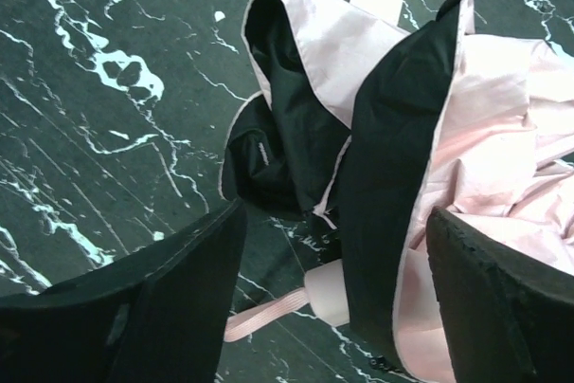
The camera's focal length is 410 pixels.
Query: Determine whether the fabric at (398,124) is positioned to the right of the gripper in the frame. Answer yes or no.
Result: yes
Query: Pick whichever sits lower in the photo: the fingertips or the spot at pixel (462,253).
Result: the spot at pixel (462,253)
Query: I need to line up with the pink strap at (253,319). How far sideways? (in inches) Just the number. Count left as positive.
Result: 2
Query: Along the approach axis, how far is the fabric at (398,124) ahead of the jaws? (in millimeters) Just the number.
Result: 15
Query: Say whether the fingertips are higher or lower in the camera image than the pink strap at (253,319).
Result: higher
